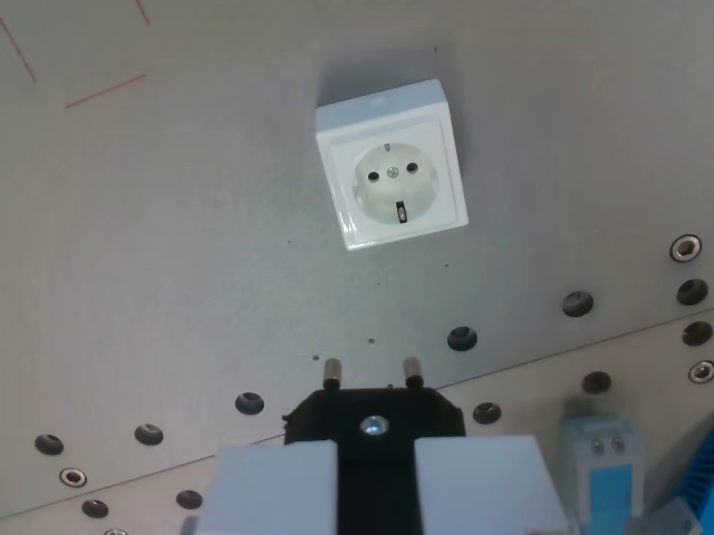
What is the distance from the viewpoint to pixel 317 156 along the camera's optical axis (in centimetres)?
35.5

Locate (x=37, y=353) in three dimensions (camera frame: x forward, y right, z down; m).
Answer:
(0.408, -0.194, 0.048)

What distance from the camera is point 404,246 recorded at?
14.97 inches

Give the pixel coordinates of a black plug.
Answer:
(374, 418)

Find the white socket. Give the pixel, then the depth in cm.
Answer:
(391, 167), 32.3 cm

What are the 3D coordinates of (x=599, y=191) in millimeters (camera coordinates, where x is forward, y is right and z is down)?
(367, 129, -45)

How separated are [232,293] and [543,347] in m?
0.191

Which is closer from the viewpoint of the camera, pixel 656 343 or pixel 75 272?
pixel 75 272

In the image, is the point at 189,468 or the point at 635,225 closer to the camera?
the point at 635,225

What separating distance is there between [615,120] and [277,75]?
17.4 centimetres

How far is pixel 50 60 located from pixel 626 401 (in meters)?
0.385

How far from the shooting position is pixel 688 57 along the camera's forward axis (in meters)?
0.336

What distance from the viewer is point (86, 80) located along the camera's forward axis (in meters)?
0.335

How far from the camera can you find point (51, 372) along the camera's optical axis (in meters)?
0.415

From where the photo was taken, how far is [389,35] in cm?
32.8

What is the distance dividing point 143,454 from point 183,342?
0.094m

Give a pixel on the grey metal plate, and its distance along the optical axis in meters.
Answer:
(167, 278), 0.386 meters

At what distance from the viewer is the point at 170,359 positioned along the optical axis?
41.2 centimetres

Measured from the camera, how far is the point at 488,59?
1.096ft
